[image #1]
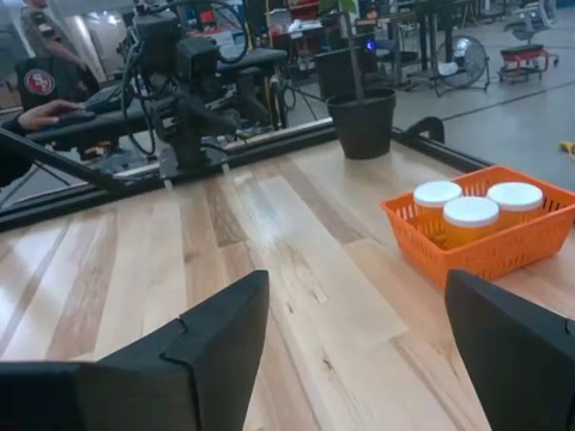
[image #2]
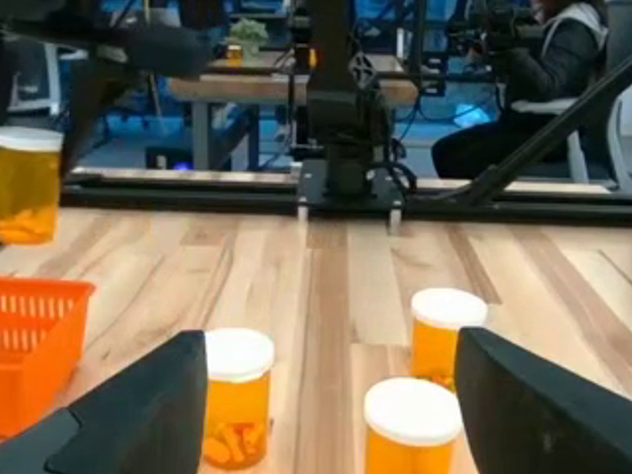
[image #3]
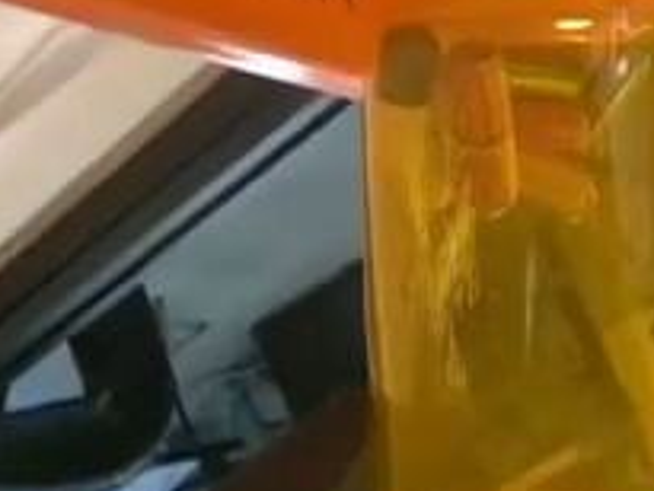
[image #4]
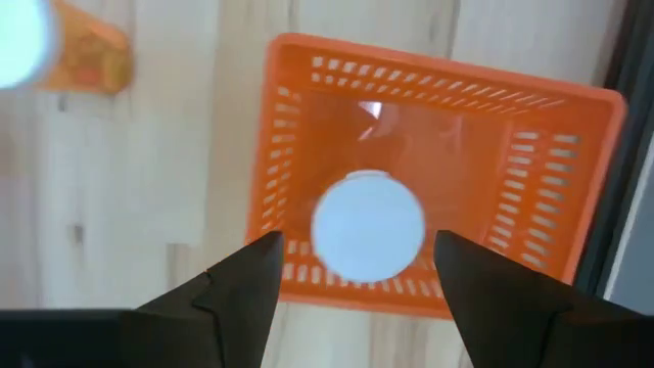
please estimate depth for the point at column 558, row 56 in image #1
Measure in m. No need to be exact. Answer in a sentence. It's about 4.0 metres away.
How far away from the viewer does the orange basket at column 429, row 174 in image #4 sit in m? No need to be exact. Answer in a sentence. The orange basket at column 429, row 174 in image #4 sits about 0.2 metres away.
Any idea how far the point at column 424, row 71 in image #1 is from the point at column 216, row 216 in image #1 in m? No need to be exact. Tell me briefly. About 3.9 metres, straight-line.
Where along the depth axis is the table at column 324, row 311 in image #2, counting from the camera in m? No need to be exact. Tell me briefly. Maybe 0.5 metres.
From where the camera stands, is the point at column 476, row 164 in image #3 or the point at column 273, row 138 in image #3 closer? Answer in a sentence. The closer one is the point at column 476, row 164 in image #3.
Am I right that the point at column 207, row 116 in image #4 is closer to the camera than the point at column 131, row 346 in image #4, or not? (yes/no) no
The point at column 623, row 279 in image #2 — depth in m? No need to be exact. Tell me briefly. Approximately 0.6 metres.
